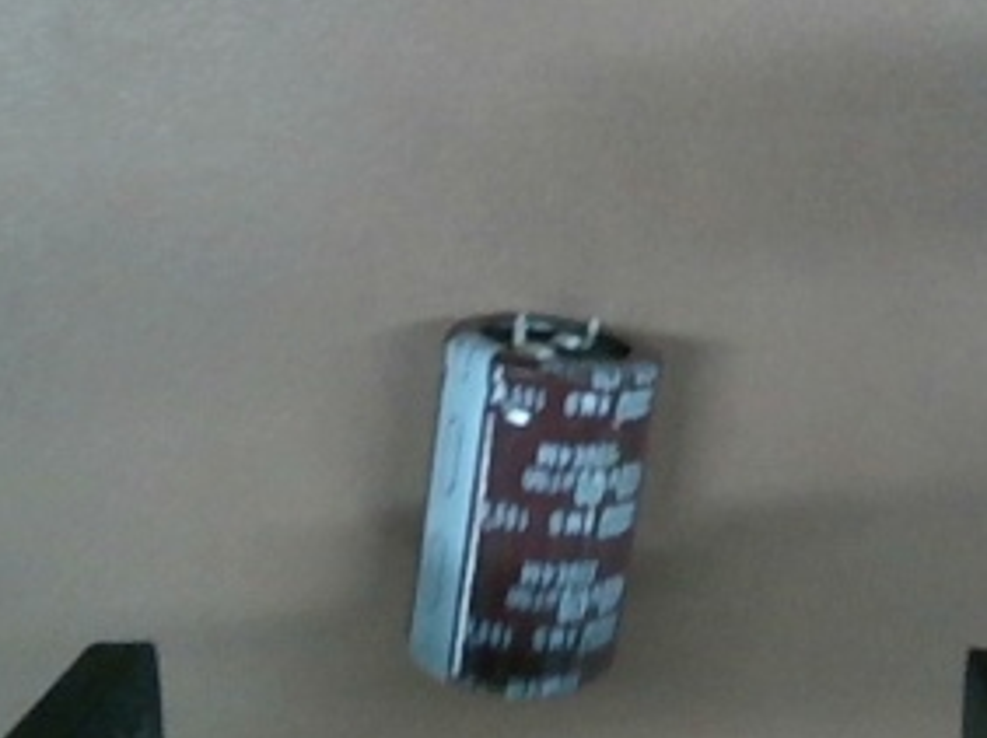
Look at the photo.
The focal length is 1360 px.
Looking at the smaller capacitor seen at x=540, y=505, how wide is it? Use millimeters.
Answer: About 28 millimeters, judging by the image.
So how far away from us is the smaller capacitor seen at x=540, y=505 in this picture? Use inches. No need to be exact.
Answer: The depth is 7 inches.
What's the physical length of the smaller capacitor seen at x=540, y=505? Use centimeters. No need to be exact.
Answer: Roughly 5 centimeters.
